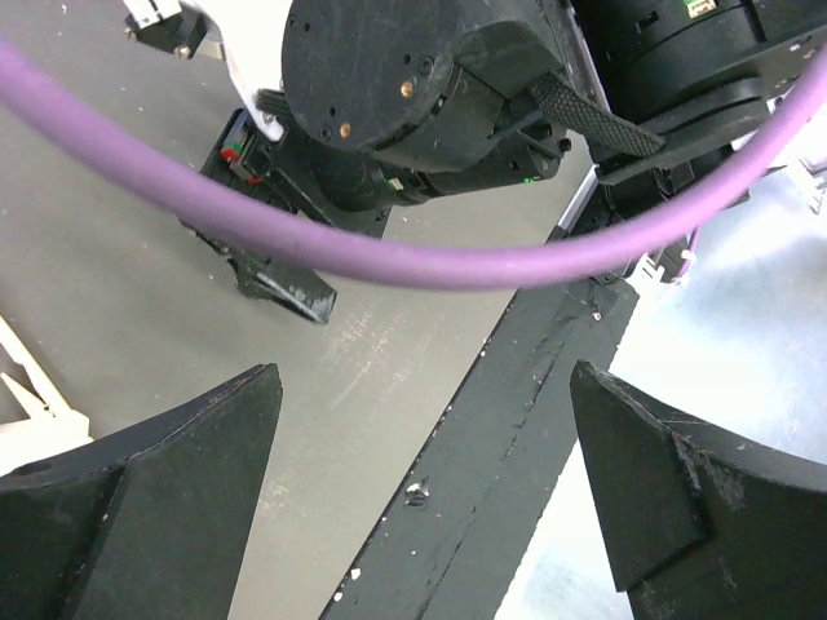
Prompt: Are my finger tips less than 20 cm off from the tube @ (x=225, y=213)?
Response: yes

